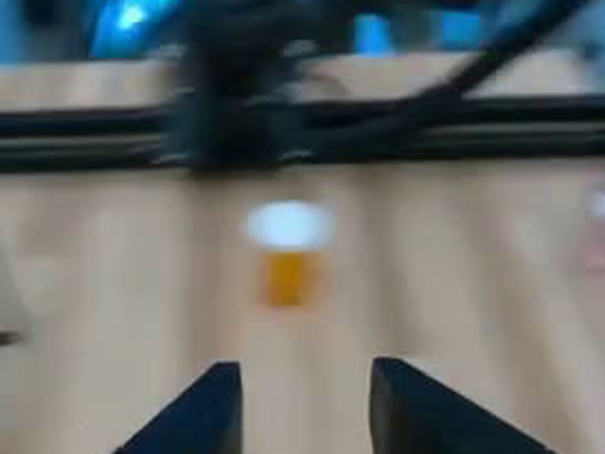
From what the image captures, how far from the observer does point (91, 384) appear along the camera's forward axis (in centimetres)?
46.3

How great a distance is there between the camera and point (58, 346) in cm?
48.5

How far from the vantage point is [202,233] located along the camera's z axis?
576 millimetres

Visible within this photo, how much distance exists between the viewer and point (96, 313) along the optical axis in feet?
1.671

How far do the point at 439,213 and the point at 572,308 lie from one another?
0.130 metres

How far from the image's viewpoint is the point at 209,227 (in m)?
0.581

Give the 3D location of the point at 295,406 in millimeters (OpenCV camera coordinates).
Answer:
(-5, 116, 459)

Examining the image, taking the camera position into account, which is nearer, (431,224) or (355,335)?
(355,335)

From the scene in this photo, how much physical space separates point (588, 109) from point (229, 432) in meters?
0.678

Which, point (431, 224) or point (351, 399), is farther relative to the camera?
point (431, 224)

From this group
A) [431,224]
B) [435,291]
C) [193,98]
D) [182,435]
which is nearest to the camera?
[182,435]

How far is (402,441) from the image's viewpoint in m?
0.089

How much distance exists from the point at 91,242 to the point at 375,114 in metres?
0.279

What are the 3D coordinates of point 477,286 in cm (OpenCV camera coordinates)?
(12.8, 4.5, 54.4)

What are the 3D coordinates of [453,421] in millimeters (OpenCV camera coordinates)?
(17, 23, 83)

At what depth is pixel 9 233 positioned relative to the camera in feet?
1.863

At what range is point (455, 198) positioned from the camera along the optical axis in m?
0.621

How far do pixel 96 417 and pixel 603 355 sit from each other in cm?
34.2

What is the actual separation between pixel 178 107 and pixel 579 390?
0.409 metres

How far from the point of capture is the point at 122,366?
1.559 ft

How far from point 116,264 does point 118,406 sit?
131mm

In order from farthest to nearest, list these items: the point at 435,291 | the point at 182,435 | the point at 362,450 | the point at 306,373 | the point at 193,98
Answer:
the point at 193,98
the point at 435,291
the point at 306,373
the point at 362,450
the point at 182,435

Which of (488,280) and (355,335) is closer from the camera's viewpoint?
(355,335)
